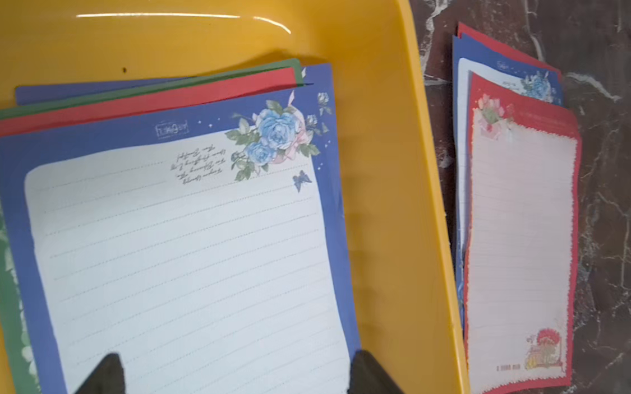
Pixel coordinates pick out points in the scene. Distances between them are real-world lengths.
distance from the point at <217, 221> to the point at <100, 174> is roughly 6.5 cm
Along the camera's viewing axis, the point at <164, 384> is 18.5 cm out.
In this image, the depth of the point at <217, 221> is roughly 19.9 cm.
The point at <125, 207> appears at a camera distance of 16.8 cm.
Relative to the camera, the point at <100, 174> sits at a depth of 16.0 cm.
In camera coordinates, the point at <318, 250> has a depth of 23.7 cm.
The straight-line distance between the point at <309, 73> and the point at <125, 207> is 12.8 cm.
